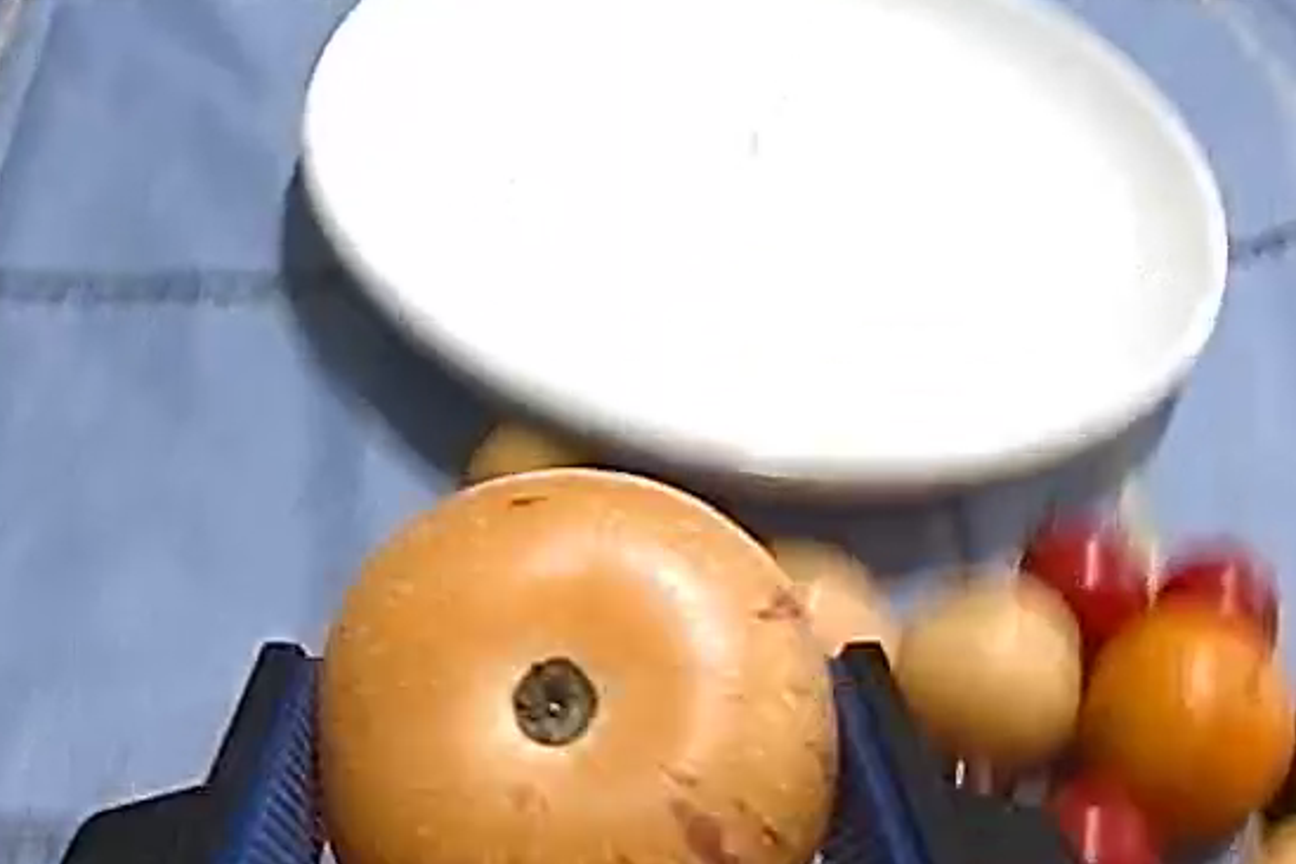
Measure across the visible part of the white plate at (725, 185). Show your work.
True size ~ 24.9 cm
Opposite edges: (304, 104), (1221, 287)
Size in the image = sqrt((1221 - 304)**2 + (287 - 104)**2) = 935 px
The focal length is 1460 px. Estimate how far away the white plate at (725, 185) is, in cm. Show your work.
Distance from the camera = focal length * true size / size in the image = 1460 * 24.9 / 935 = 38.9 cm
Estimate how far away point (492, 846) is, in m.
0.098
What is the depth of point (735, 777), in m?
0.099
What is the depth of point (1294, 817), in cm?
26.7
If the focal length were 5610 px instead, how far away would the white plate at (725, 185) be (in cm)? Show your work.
Distance from the camera = focal length * true size / size in the image = 5610 * 24.9 / 935 = 149.4 cm
